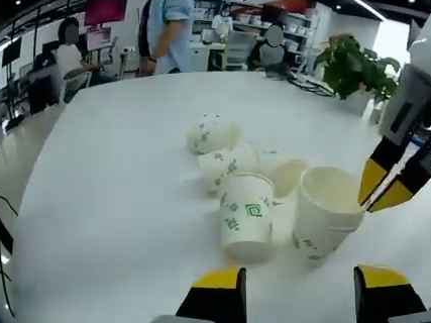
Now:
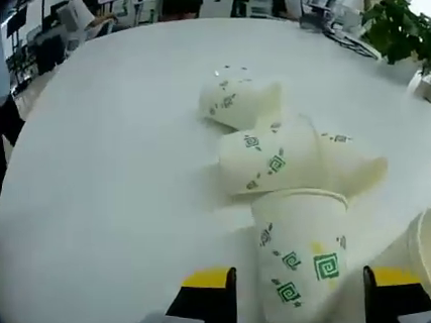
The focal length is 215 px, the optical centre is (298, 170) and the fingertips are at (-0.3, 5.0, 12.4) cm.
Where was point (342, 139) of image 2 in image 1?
[274, 152]
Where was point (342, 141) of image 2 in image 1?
[273, 153]
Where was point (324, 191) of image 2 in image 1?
[254, 173]
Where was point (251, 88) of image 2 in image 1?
[219, 127]
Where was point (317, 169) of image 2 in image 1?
[257, 170]
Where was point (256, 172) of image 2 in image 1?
[220, 173]
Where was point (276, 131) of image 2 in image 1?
[231, 150]
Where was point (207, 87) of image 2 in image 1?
[191, 129]
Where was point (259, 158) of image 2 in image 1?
[222, 165]
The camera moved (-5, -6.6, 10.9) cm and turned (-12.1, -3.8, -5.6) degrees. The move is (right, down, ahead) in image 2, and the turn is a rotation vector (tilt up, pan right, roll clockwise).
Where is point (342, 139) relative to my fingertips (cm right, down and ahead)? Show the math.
In image 1: (274, 152)
Lens distortion: small
Without the rotation = (274, 152) rotated by (12.1, 3.8, 5.6) degrees = (292, 103)
Shift in x = 292 - 342 = -50 px
Pixels from centre = 292 - 298 = -6 px
Depth = (focal length * move right - pixels from centre * move ahead) / shift = (215 * (-5) - (-6) * 10.9) / (-50) = (-1075 - (-65.4)) / (-50) = -1009.6 / (-50) = 20.2 cm
Right of the camera ~ 4.3 cm
Down from the camera ~ -3.0 cm
Offset = (right, down, depth) - fingertips = (4.3, -3.0, 20.2) - (-0.3, 5.0, 12.4) = (4.6, -8.0, 7.8) cm
If I closed now, would that point be between the fingertips? no
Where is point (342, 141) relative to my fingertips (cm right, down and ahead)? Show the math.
In image 1: (273, 153)
Lens distortion: small
Without the rotation = (273, 153) rotated by (12.1, 3.8, 5.6) degrees = (291, 104)
Shift in x = 291 - 342 = -51 px
Pixels from centre = 291 - 298 = -7 px
Depth = (focal length * move right - pixels from centre * move ahead) / shift = (215 * (-5) - (-7) * 10.9) / (-51) = (-1075 - (-76.3)) / (-51) = -998.7 / (-51) = 19.6 cm
Right of the camera = (x - centre x) * depth / focal length = (342 - 298) * 19.6 / 215 = 4.0 cm
Down from the camera = (y - centre y) * depth / focal length = (141 - 170) * 19.6 / 215 = -2.6 cm
Offset = (right, down, depth) - fingertips = (4.0, -2.6, 19.6) - (-0.3, 5.0, 12.4) = (4.3, -7.6, 7.2) cm
If I closed now, would that point be between the fingertips? no
